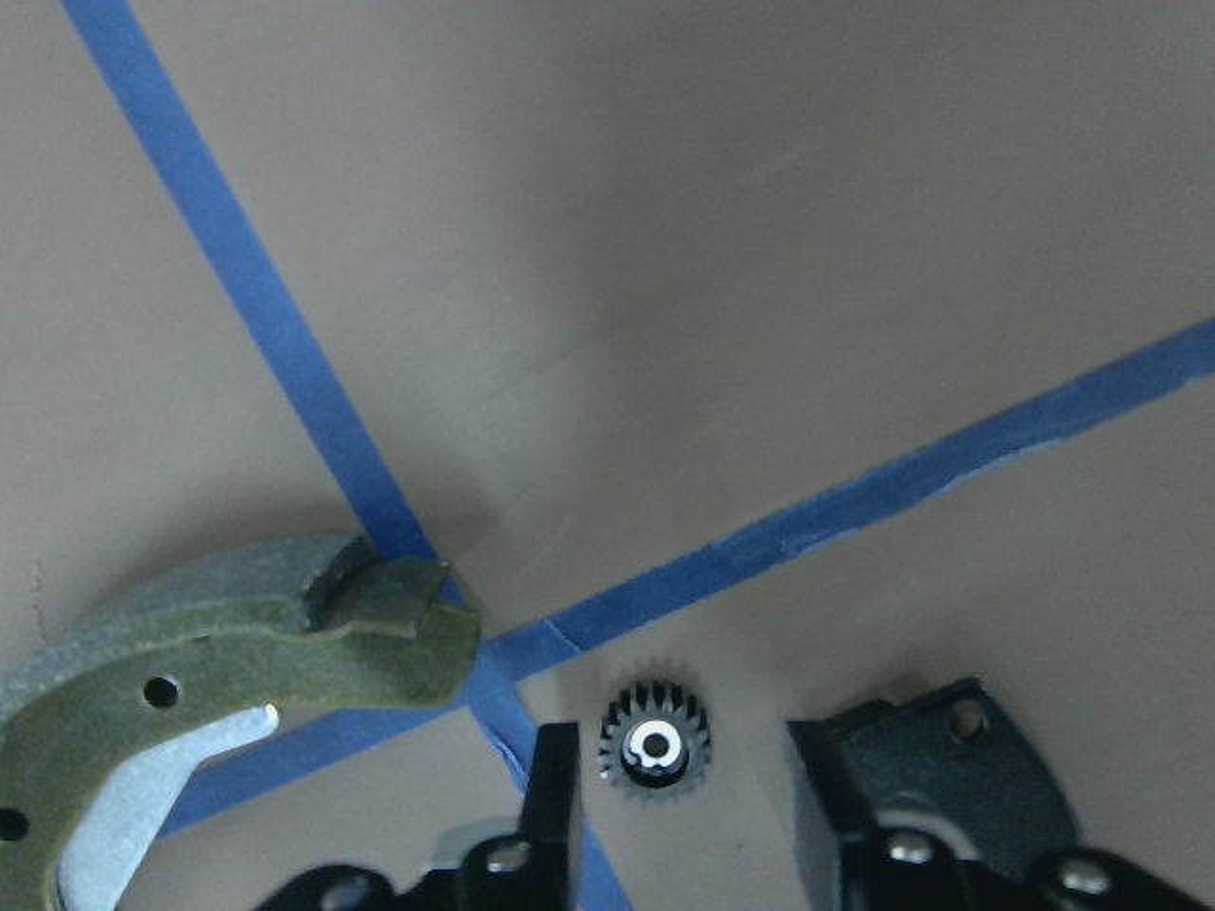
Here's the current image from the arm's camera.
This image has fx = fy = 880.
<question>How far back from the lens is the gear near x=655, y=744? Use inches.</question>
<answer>Around 6.8 inches.</answer>
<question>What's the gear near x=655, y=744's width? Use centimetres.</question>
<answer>Around 2.1 centimetres.</answer>
